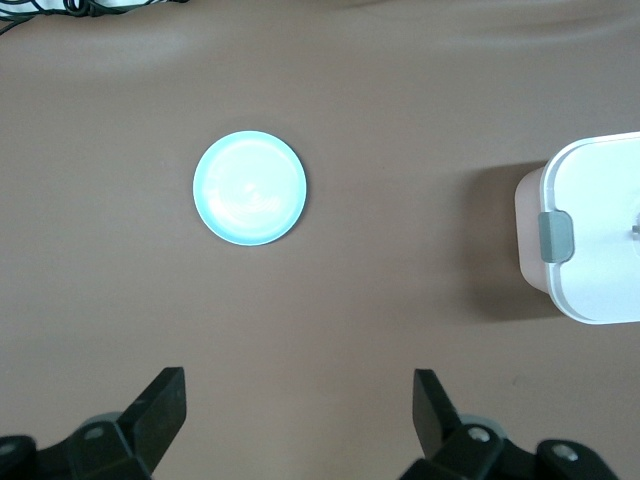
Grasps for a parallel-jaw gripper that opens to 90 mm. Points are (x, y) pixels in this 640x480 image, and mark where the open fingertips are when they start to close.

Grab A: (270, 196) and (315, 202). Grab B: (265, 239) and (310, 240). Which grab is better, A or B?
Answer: A

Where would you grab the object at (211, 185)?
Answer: [[210, 141], [246, 181]]

